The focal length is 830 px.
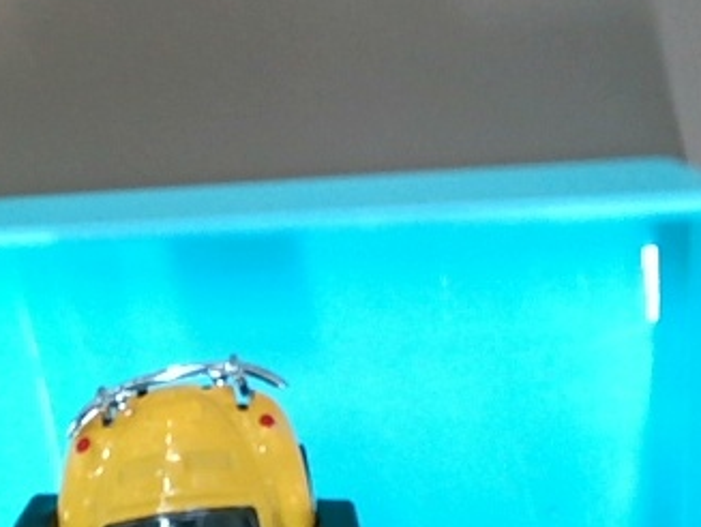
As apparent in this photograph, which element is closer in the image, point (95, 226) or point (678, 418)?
point (95, 226)

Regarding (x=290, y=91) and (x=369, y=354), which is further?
(x=369, y=354)

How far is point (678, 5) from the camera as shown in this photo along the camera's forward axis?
255 mm

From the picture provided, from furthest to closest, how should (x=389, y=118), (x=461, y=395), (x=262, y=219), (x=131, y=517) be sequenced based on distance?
(x=461, y=395), (x=389, y=118), (x=262, y=219), (x=131, y=517)

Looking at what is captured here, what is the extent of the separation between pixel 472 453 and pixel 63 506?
19.4 cm

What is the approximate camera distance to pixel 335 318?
30.1 centimetres

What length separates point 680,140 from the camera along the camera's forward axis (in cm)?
26.6

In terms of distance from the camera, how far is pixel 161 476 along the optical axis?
0.447ft

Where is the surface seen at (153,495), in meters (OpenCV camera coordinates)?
(-0.032, 0.038, 0.134)

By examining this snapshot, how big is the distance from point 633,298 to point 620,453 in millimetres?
56

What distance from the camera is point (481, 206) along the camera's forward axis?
7.28 inches

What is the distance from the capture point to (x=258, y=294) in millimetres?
304

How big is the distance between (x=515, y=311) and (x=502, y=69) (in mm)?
81

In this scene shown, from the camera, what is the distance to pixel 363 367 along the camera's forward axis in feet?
1.002

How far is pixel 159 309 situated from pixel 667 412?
0.593 feet

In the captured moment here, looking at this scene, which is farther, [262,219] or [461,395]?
[461,395]

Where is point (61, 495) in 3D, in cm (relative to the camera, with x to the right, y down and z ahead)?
(-5.1, 4.1, 14.3)

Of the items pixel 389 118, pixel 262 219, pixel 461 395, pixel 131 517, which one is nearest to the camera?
pixel 131 517

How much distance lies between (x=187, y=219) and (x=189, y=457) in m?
0.076

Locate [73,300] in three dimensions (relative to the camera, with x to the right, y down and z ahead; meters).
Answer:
(-0.109, 0.015, 0.317)

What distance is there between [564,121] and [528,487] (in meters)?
0.132

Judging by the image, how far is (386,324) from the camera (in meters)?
0.299

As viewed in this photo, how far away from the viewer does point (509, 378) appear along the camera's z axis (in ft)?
0.978
